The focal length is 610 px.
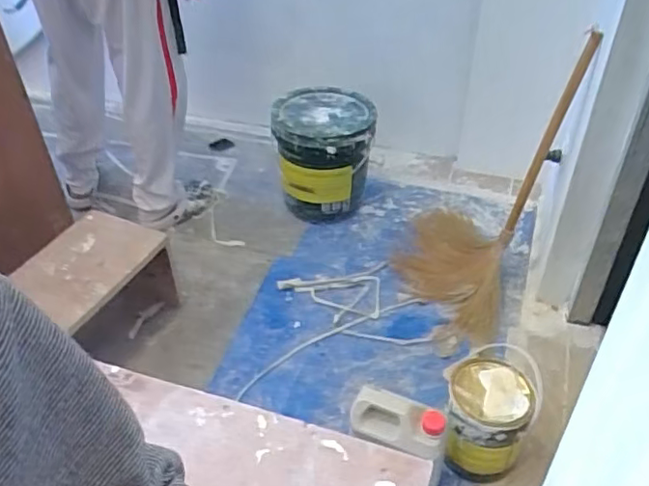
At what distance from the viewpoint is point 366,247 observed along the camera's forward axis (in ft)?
5.891

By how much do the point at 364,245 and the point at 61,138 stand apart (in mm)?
994

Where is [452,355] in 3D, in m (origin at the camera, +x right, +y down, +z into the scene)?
(0.317, 0.279, 1.512)

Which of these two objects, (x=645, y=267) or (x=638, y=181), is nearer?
(x=645, y=267)

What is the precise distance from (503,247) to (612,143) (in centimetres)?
40.8

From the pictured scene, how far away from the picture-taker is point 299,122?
172.7 cm

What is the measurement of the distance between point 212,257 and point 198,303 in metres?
0.179

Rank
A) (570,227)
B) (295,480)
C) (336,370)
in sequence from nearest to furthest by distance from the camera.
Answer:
(295,480)
(336,370)
(570,227)

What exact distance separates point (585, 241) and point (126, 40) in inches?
49.19

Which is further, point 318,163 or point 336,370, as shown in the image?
point 318,163

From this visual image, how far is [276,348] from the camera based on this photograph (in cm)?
151.1

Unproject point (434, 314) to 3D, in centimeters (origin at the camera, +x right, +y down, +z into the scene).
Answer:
(28.9, 19.0, 161.1)

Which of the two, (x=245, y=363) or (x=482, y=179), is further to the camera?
(x=482, y=179)

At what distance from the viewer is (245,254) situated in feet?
5.650

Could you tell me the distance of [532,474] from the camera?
1273 millimetres

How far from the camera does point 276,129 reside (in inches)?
64.14

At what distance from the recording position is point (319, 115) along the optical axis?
5.680 feet

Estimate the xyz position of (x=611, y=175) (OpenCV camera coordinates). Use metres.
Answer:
(0.712, -0.169, 1.513)

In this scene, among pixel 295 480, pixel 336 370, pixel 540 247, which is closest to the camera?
pixel 295 480

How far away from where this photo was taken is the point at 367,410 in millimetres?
1126

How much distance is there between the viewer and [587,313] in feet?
5.074

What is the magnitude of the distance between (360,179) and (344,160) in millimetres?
145

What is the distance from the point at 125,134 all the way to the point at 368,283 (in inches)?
32.74
